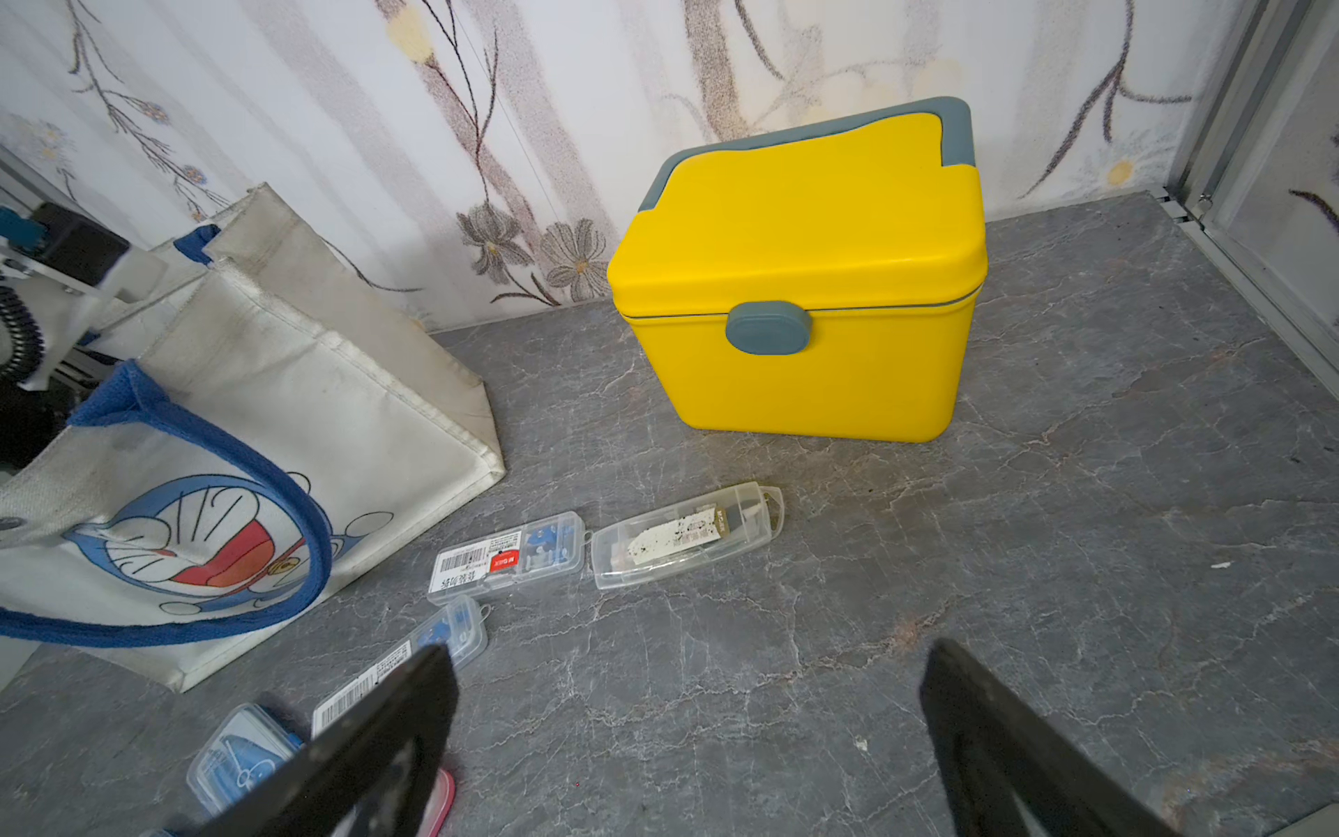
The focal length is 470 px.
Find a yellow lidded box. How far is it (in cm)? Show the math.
Location: (798, 289)
Edge pixels: (622, 317), (988, 261)
Size in pixels = √((988 − 622)² + (317 − 261)²) = 370 px
Real size ≈ 19.6 cm
Depth = focal length × real size ÷ size in pixels = 470 × 19.6 ÷ 370 = 24.9 cm
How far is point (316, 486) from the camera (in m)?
0.337
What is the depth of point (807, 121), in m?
0.415
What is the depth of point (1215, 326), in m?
0.307
